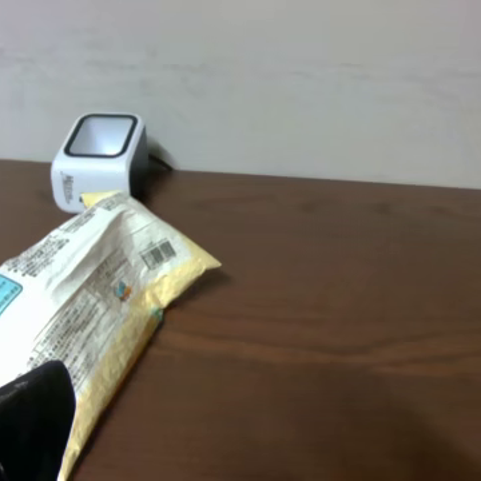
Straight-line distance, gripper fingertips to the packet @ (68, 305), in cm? 22.4 centimeters
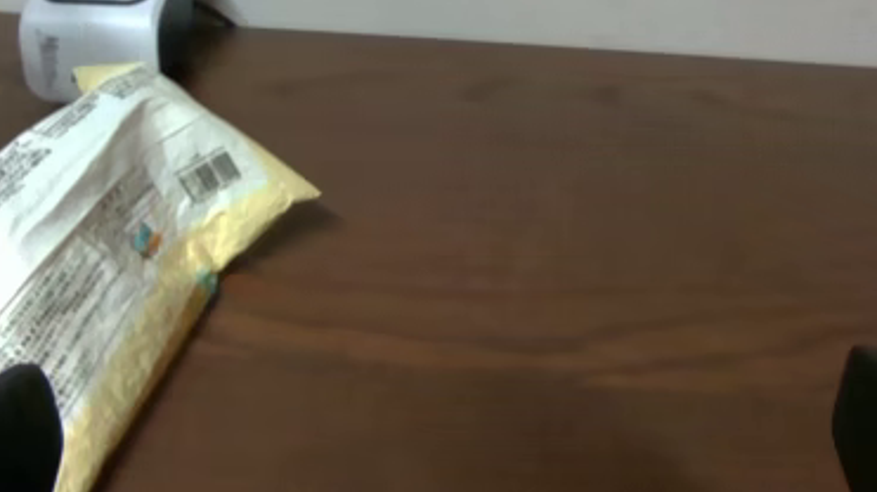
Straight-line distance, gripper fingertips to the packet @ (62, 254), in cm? 22.7 centimeters
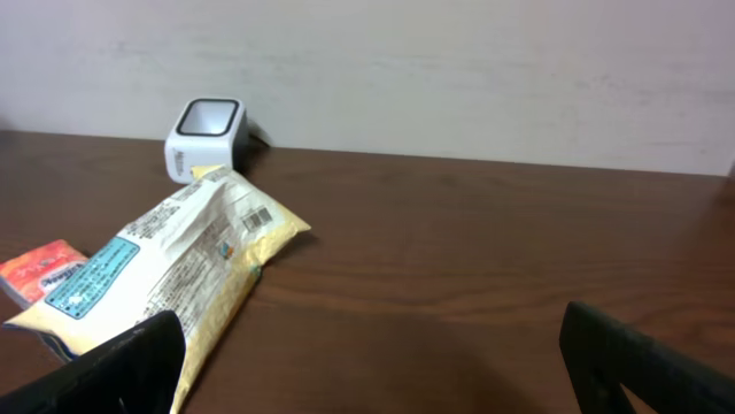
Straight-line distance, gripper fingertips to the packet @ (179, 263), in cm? 22.4 centimeters
